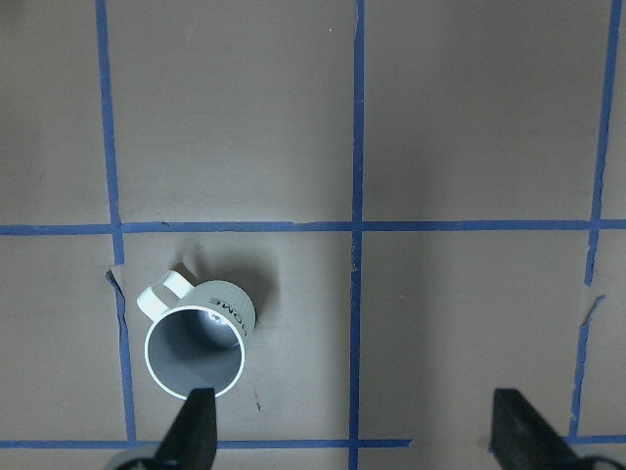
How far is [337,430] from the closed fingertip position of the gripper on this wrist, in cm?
36.4

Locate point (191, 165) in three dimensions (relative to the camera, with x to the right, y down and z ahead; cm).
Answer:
(-12.3, -6.6, 44.1)

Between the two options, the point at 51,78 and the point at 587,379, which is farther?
the point at 587,379

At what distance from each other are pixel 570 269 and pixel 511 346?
0.10 m

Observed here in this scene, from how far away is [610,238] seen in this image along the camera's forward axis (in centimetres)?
45.9

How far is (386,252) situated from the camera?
45.8 cm

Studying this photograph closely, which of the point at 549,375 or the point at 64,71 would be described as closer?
the point at 64,71

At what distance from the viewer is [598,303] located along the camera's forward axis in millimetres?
470

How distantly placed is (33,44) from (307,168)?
11.04 inches

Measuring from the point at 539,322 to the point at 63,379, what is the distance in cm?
50.5

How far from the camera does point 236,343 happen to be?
1.535 feet

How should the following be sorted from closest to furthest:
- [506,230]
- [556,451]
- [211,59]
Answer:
[556,451], [211,59], [506,230]

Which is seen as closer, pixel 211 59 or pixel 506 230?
pixel 211 59

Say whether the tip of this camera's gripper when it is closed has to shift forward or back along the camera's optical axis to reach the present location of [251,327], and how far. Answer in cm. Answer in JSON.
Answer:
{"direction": "forward", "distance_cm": 27.6}

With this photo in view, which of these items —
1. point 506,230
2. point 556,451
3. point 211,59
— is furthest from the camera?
point 506,230

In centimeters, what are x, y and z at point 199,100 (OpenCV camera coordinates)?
(-11.3, -12.7, 43.1)

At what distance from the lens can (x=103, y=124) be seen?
1.423 feet

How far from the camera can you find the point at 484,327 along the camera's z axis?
0.47 meters

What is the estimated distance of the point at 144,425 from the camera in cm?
48.7

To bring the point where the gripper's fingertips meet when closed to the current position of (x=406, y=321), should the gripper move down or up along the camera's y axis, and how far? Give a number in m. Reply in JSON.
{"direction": "down", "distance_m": 0.032}

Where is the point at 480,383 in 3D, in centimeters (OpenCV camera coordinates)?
(17.5, 15.9, 48.3)

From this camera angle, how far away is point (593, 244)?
18.09 inches

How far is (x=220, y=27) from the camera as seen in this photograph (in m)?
0.42

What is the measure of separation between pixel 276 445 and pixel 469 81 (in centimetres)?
42.4

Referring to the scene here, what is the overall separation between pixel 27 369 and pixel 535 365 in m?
0.54

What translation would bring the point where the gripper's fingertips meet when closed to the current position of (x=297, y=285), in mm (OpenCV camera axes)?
(-32, -6, 302)

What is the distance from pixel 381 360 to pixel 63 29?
44.8 cm
